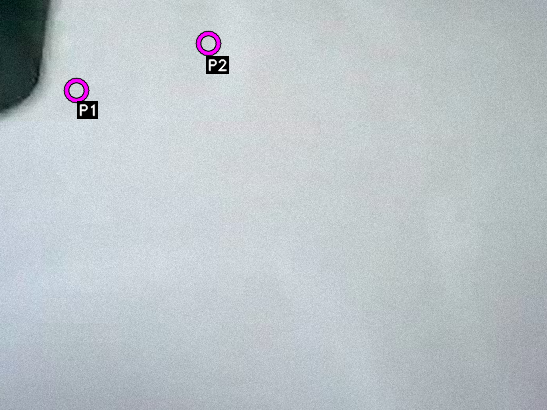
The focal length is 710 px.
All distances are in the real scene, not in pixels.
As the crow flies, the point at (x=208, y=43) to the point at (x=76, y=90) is 0.039 m.
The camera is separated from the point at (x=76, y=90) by 0.192 m.
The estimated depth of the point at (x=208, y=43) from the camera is 0.183 m.
